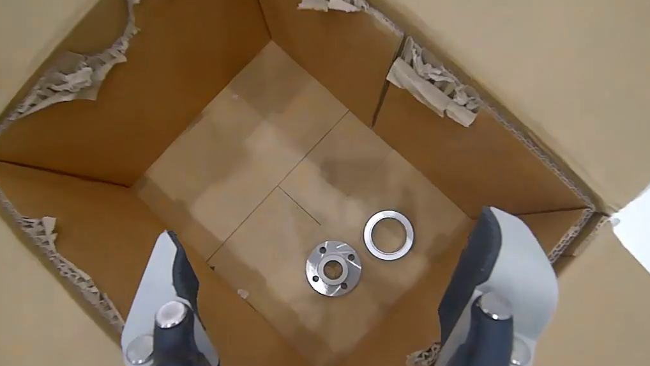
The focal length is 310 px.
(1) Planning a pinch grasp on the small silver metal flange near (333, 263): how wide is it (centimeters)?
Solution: About 5.5 centimeters, judging by the image.
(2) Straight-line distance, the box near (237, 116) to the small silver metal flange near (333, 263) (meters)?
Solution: It comes to 0.189 meters.
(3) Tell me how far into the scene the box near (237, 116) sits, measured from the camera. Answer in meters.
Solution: Its depth is about 0.332 meters.
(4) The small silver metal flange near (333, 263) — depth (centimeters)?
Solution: Around 32.3 centimeters.
